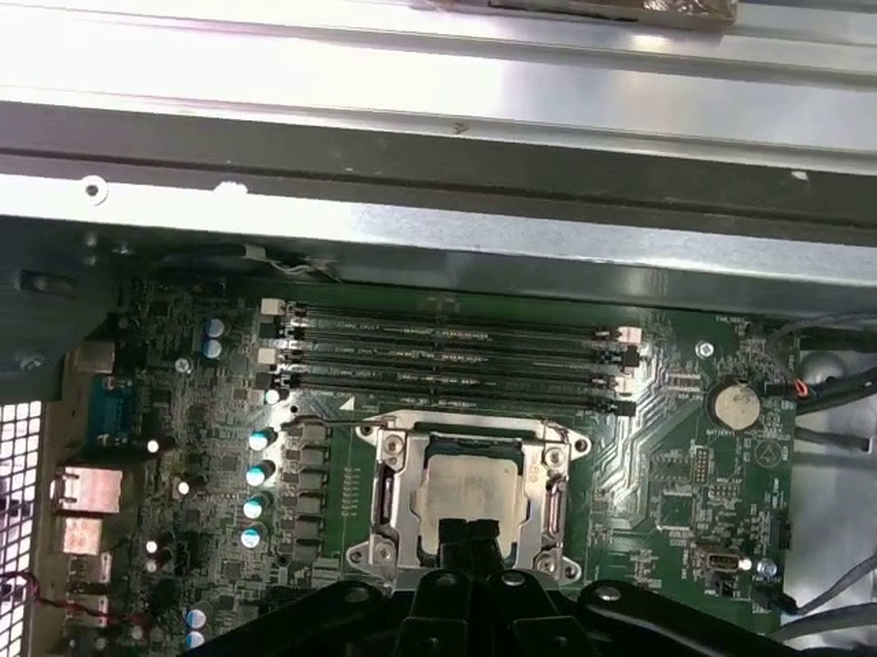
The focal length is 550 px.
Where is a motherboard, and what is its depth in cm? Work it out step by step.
Position in the image: (293, 430)
Edge pixels: (78, 460), (788, 490)
Span in pixels = sqrt((788 - 78)**2 + (490 - 460)**2) = 711 px
Actual span ~ 30.0 cm
Depth = focal length * actual span / span in pixels = 550 * 30.0 / 711 = 23.2 cm
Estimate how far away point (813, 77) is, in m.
0.265
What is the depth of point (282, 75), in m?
0.263
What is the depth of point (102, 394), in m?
0.226
